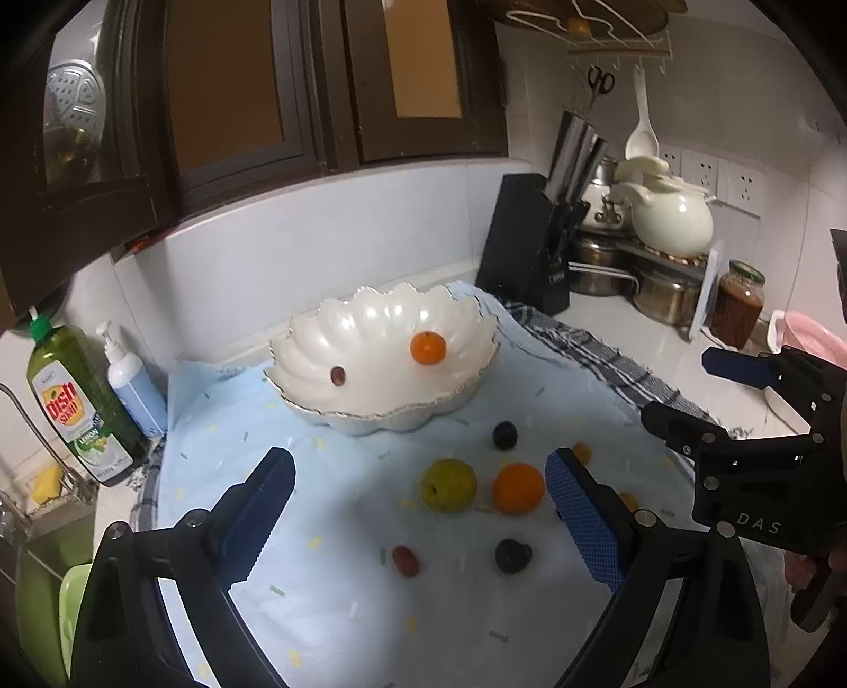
Thinking about the red grape, would the yellow-green apple need to go farther away from the camera or closer to the camera to end up in the same spot?
=> farther
Suppose the black knife block at <530, 249> doesn't move. Would the white scalloped bowl at <381, 418> have to travel farther from the camera or closer to the camera to reach it?
=> farther
Seen from the camera, does the red grape appear closer or farther than the light blue cloth at <339, 582>?
=> farther
left or right: which way does the black knife block at <530, 249> go to reach the light blue cloth at <339, 582>?
=> left
